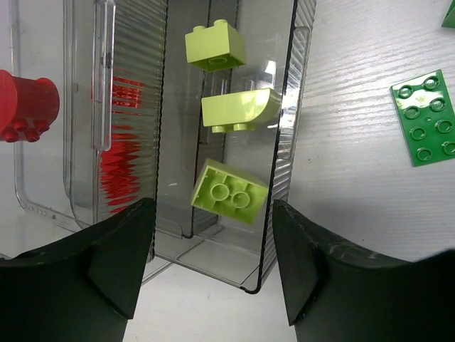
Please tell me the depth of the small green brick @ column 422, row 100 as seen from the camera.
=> 0.202 m
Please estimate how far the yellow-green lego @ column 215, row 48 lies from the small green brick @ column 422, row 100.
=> 0.155 m
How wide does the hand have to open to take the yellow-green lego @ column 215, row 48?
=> 0.041 m
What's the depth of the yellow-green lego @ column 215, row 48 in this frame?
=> 0.180 m
